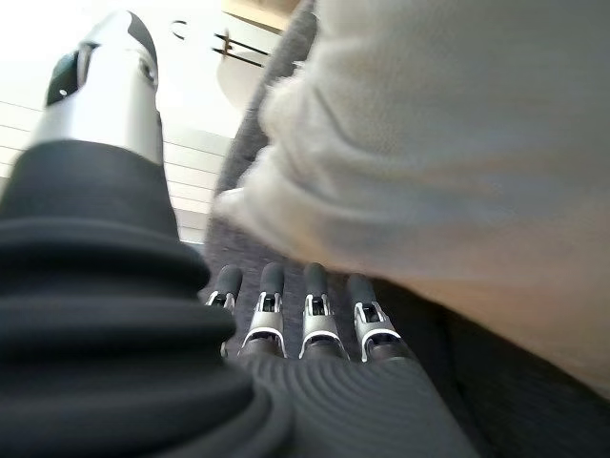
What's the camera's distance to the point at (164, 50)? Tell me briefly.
Close to 1175 mm.
